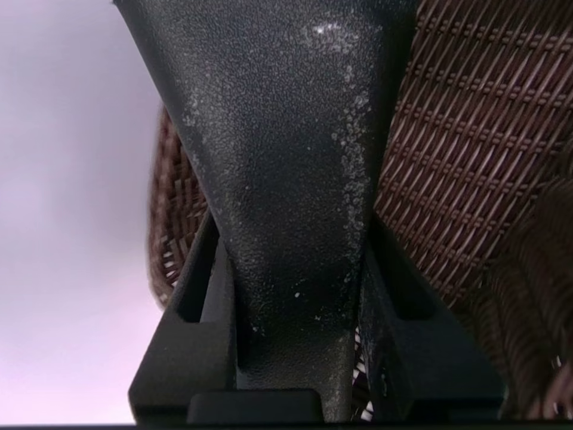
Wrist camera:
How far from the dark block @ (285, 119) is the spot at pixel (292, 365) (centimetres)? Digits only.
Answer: 6.7
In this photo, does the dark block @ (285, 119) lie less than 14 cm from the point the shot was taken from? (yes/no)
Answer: yes
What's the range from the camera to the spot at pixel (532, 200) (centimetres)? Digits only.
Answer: 18.5
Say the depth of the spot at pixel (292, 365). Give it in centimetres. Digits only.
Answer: 10.3
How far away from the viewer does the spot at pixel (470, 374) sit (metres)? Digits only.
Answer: 0.068
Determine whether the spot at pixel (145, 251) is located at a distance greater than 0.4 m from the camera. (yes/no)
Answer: no
